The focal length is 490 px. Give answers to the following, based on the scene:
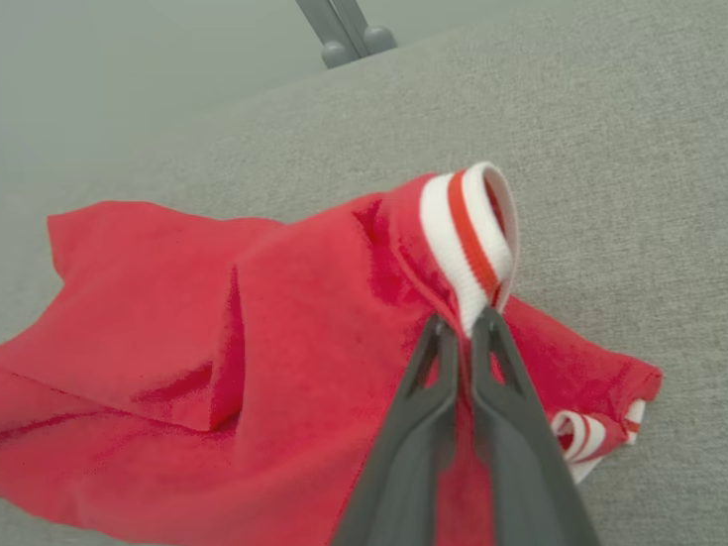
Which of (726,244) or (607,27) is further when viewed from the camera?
(607,27)

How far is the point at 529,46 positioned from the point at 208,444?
28.8cm

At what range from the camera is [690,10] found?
0.255m

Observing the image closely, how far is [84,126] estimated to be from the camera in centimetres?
89.3

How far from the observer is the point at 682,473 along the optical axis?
0.475ft

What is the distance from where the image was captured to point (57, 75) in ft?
2.667

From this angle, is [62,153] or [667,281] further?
[62,153]

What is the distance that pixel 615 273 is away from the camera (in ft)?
0.619

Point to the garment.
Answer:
(208,324)

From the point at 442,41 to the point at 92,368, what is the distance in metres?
0.302

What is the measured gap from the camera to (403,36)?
68.5 centimetres

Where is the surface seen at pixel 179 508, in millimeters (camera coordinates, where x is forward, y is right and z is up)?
(184, -65, -84)

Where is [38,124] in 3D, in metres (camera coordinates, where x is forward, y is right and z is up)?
(0.897, -0.537, 0.247)

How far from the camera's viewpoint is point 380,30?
2.225ft

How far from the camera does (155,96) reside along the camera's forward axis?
0.826 metres

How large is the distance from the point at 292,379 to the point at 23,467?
0.201 m

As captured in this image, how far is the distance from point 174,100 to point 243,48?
0.162 m

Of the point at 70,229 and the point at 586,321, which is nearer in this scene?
the point at 586,321
